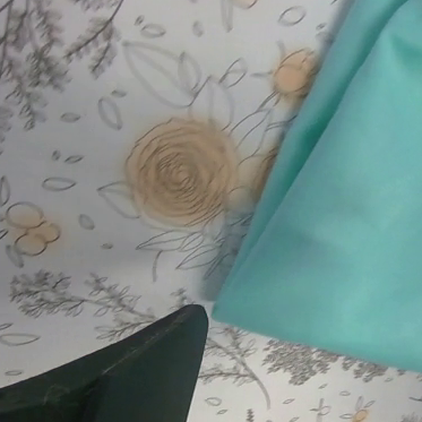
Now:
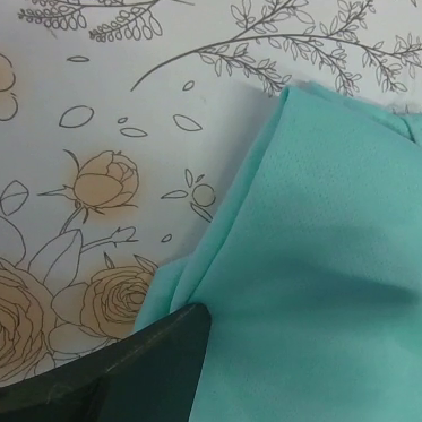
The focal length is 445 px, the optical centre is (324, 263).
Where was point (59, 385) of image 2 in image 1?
on the gripper
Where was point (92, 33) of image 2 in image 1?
out of view
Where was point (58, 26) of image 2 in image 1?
out of view
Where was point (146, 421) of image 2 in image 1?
on the gripper
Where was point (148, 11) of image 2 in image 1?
out of view
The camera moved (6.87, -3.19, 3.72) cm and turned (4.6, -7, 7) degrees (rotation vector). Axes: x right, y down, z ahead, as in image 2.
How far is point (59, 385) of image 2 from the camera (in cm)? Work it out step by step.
Match in image 1: it moves with the camera, so can't triangulate
Depth ≈ 8.0 cm
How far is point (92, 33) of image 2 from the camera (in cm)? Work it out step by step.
Match in image 1: out of view, so can't triangulate
Depth ≈ 12.1 cm
